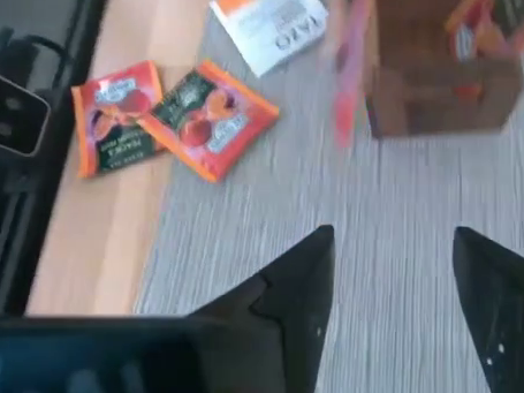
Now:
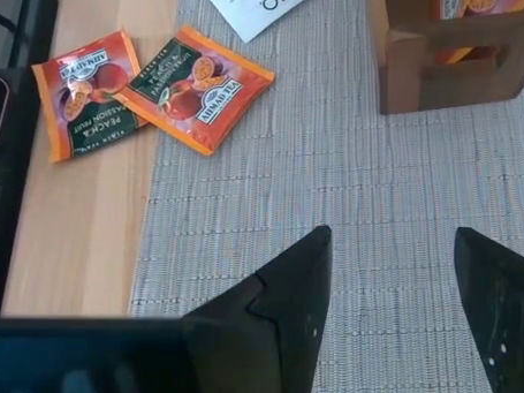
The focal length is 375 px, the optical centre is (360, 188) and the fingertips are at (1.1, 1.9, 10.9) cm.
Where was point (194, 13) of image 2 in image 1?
[214, 47]
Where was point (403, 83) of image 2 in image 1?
[390, 111]
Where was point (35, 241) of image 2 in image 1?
[59, 248]
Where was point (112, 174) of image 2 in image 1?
[130, 192]
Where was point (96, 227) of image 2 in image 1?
[111, 240]
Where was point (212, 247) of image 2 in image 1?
[209, 268]
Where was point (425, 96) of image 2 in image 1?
[413, 124]
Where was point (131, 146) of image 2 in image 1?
[149, 168]
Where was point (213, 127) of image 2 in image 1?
[220, 156]
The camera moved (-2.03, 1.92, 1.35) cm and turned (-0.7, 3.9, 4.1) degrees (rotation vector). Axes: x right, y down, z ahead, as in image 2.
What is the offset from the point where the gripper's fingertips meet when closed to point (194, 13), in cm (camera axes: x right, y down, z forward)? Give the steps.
In image 1: (214, 47)
Lens distortion: small
With the camera's turn undone = (214, 47) rotated by (0.7, -3.9, -4.1) degrees = (173, 49)
Disparity in y = 49 - 13 = 36 px
Pixels from centre = 49 - 188 = -139 px
Depth = (focal length * move down - pixels from centre * move ahead) / disparity = (375 * 1.92 - (-139) * 1.35) / 36 = (720 - (-187.65)) / 36 = 907.65 / 36 = 25.2 cm
Right of the camera ≈ -11.3 cm
Down from the camera ≈ -11.9 cm
Offset = (right, down, depth) - fingertips = (-11.3, -11.9, 25.2) - (1.1, 1.9, 10.9) = (-12.4, -13.8, 14.3) cm
Between the fingers? no
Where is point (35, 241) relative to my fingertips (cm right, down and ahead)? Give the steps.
In image 1: (59, 248)
Lens distortion: small
With the camera's turn undone = (59, 248) rotated by (0.7, -3.9, -4.1) degrees = (21, 270)
Disparity in y = 270 - 241 = 29 px
Pixels from centre = 270 - 188 = 82 px
Depth = (focal length * move down - pixels from centre * move ahead) / disparity = (375 * 1.92 - 82 * 1.35) / 29 = (720 - 110.7) / 29 = 609.3 / 29 = 21.0 cm
Right of the camera ≈ -18.5 cm
Down from the camera ≈ 3.0 cm
Offset = (right, down, depth) - fingertips = (-18.5, 3.0, 21.0) - (1.1, 1.9, 10.9) = (-19.6, 1.1, 10.1) cm
Between the fingers? no
